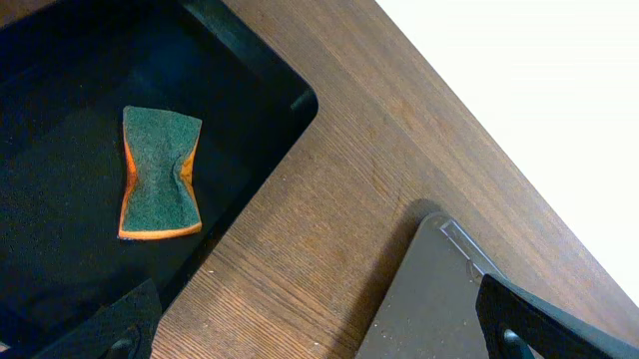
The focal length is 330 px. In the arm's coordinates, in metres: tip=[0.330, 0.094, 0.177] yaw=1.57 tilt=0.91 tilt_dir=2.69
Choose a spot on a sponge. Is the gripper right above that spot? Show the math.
Sponge: at (161, 213)
Going straight down, the gripper lands at: (199, 291)
Offset right in the picture ~ -0.037 m
Offset up in the picture ~ 0.052 m
Picture right, in the arm's axes = (cos(yaw), sin(yaw)) = (cos(1.57), sin(1.57)) = (0.001, 1.000)
Picture up, in the arm's axes = (-sin(yaw), cos(yaw)) = (-1.000, 0.001)
Move = offset right * picture right + offset up * picture up = -0.037 * (0.001, 1.000) + 0.052 * (-1.000, 0.001) = (-0.052, -0.037) m
Goal = tip + move = (0.330, 0.094) + (-0.052, -0.037) = (0.278, 0.057) m
Length of the move = sqrt((-0.052)**2 + (-0.037)**2) = 0.064 m
Lined up (within 0.02 m)? 0.064 >= 0.02, so no
